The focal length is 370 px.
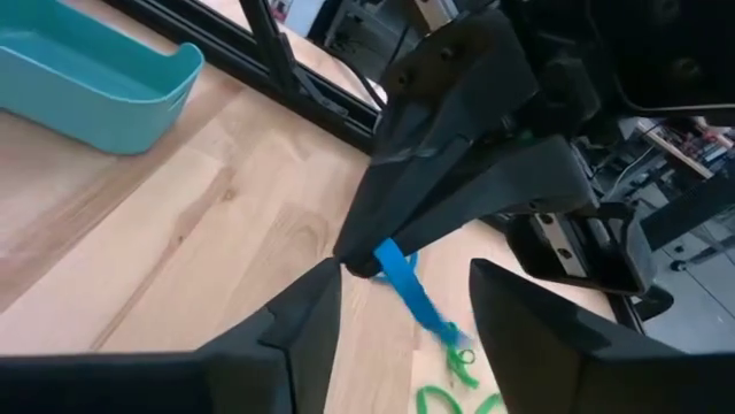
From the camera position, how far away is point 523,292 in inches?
3.25

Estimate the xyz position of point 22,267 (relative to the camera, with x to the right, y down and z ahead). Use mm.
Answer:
(-184, 31, 196)

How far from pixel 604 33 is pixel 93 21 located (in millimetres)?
347

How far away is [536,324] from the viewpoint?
7.2 centimetres

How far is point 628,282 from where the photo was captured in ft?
0.484

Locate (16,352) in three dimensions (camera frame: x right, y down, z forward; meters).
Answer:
(-0.166, 0.067, 0.174)

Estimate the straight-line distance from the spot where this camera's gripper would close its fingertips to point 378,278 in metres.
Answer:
0.214

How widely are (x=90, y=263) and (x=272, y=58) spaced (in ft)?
0.844

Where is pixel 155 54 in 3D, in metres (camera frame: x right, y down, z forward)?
(-0.172, -0.124, 0.297)

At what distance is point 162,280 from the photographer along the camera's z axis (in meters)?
0.228

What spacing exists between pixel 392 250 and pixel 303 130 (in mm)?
319

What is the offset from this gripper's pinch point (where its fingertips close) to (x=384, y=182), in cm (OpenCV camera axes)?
(-0.6, -2.7, 0.4)

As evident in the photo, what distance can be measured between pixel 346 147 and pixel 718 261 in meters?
4.167

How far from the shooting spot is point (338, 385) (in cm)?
24.2

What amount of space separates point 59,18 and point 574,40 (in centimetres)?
36.2

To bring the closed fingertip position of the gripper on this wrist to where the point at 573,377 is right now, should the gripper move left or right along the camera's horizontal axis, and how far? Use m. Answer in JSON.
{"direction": "right", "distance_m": 0.024}

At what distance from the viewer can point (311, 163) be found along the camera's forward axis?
371 mm

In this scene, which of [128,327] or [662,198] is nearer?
[128,327]

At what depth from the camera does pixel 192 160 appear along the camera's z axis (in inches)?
11.70

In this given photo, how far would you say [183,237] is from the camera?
9.93 inches

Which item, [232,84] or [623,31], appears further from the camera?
[232,84]

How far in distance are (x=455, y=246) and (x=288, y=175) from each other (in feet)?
0.630

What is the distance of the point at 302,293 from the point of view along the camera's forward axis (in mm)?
79

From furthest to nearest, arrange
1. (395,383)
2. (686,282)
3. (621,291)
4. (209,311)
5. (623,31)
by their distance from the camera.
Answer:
(686,282) > (395,383) > (209,311) > (621,291) > (623,31)

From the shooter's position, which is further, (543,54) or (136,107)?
(136,107)

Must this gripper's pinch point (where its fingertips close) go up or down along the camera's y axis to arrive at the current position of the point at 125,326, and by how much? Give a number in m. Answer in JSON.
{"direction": "down", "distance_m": 0.046}

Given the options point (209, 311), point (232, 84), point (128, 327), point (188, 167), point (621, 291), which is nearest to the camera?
point (621, 291)
